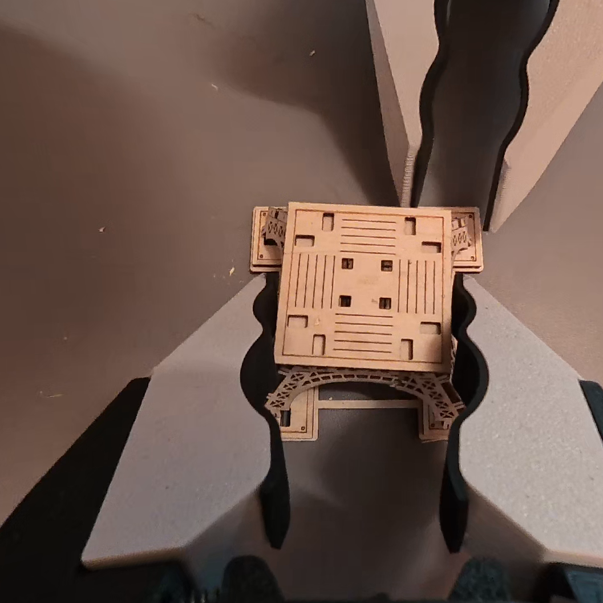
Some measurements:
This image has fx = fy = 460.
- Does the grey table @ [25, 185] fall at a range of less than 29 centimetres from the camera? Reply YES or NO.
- YES
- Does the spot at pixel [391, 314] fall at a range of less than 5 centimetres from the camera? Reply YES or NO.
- NO
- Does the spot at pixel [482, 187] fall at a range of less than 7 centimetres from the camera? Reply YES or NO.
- NO
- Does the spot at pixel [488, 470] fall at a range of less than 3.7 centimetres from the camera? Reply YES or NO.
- NO
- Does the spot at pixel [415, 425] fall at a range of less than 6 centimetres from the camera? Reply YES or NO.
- NO
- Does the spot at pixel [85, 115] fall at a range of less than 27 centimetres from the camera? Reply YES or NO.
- YES
